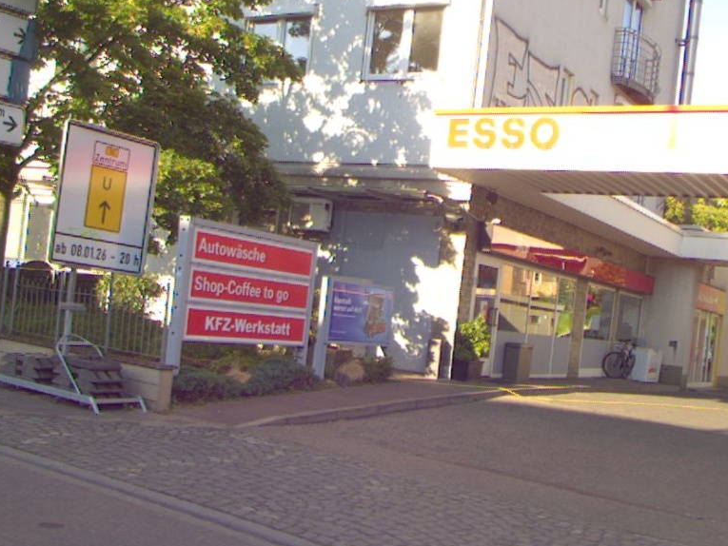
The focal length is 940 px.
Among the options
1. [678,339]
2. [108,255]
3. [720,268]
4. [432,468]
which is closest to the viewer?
[432,468]

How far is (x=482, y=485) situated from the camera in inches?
328

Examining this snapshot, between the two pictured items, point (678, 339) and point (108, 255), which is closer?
point (108, 255)

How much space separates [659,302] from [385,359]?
14.1 meters

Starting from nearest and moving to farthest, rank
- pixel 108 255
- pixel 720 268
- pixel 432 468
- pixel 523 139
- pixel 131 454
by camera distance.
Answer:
pixel 131 454
pixel 432 468
pixel 108 255
pixel 523 139
pixel 720 268

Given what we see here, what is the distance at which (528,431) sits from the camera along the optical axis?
40.7ft

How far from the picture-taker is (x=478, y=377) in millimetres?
16584

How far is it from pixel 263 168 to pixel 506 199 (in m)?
5.00

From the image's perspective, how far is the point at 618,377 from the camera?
2380 cm

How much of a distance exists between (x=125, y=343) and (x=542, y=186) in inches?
290

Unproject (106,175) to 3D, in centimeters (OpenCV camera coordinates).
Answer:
(-305, -110, 1128)

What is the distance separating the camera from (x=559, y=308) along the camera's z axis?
21.8 meters

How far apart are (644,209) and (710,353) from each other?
605 cm

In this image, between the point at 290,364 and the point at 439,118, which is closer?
the point at 290,364

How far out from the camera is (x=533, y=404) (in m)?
15.1

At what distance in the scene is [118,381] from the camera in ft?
34.9

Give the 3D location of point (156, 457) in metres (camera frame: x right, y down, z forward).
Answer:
(-1.83, 1.56, 8.27)

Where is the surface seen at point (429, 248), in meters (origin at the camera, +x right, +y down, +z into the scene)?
(1.20, -0.41, 16.99)

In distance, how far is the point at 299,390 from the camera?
12.9 metres

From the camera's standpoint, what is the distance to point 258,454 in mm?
8741

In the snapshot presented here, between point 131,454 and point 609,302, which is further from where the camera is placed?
point 609,302

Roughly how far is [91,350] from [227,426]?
10.5 ft

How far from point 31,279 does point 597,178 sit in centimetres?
1003
